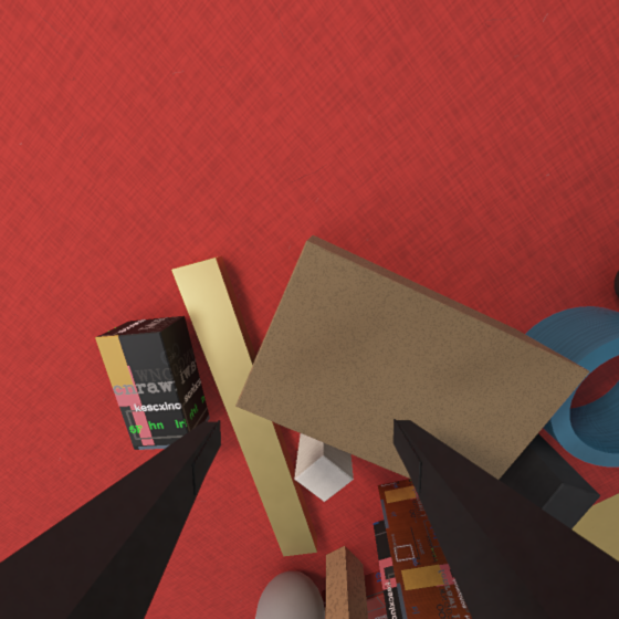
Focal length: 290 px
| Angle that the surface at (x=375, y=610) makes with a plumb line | 90 degrees |
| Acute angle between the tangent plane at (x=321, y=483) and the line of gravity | 90 degrees |
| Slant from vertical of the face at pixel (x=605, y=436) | 0 degrees |
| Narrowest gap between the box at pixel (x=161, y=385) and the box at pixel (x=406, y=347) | 0.05 m |
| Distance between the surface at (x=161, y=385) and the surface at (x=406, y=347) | 0.17 m |
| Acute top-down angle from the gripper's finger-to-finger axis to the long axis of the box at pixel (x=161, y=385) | 84 degrees |
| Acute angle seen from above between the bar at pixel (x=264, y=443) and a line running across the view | 75 degrees |
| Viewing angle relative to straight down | 17 degrees |
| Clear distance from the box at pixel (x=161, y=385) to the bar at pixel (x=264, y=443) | 0.01 m |
